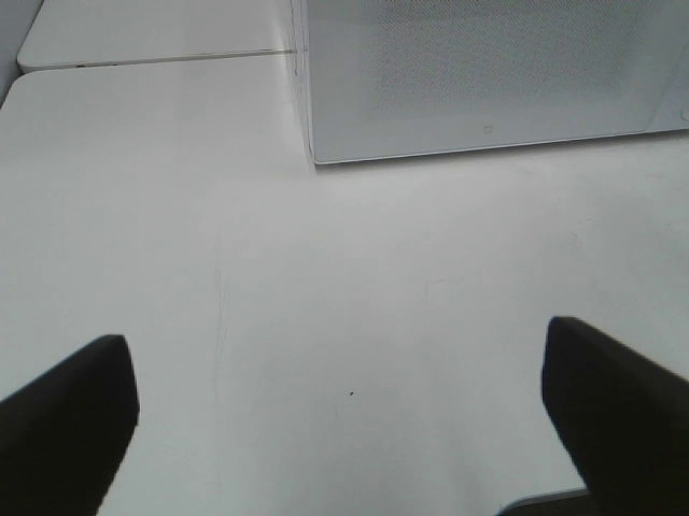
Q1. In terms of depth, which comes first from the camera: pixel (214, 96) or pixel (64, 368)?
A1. Pixel (64, 368).

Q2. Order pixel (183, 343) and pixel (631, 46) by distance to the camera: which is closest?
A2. Pixel (183, 343).

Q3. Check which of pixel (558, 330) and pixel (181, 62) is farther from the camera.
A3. Pixel (181, 62).

